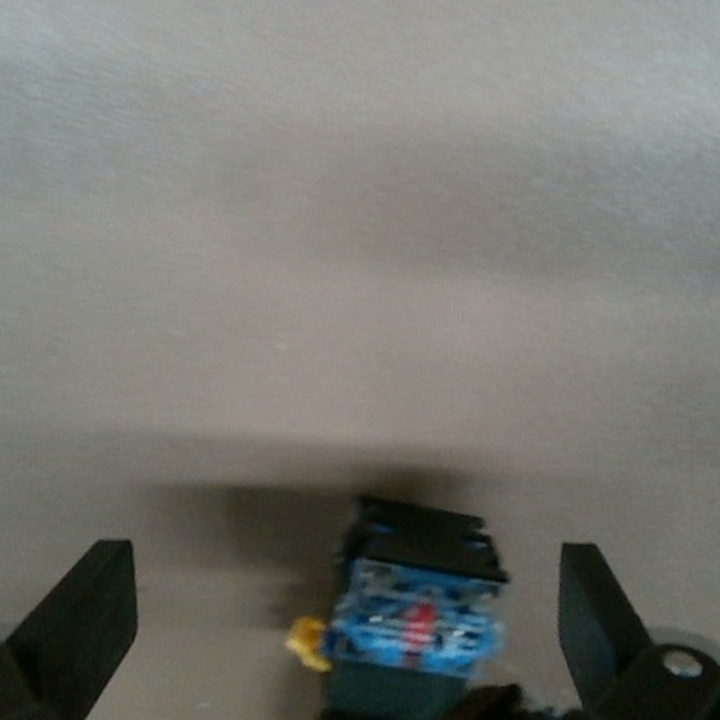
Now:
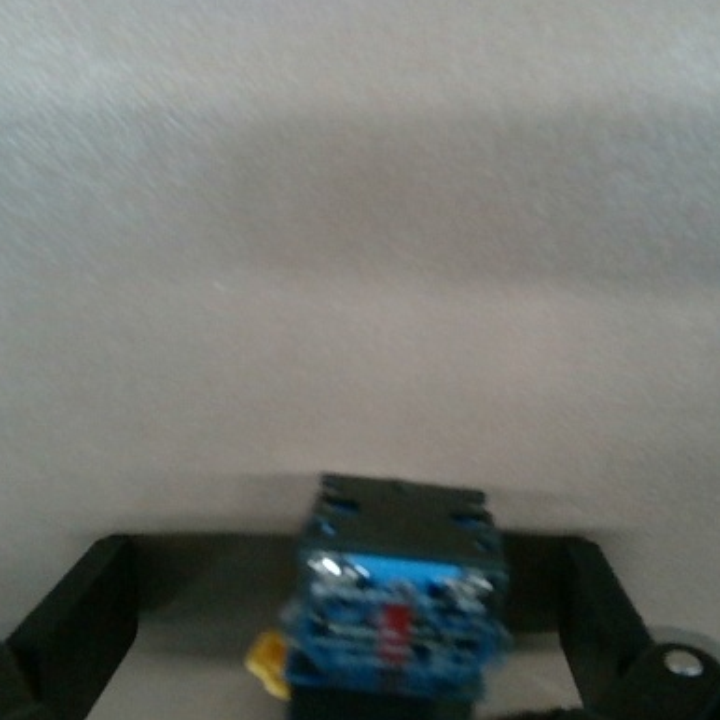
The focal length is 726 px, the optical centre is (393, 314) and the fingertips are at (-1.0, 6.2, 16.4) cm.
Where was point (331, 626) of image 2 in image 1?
[372, 617]
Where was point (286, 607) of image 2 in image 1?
[338, 600]
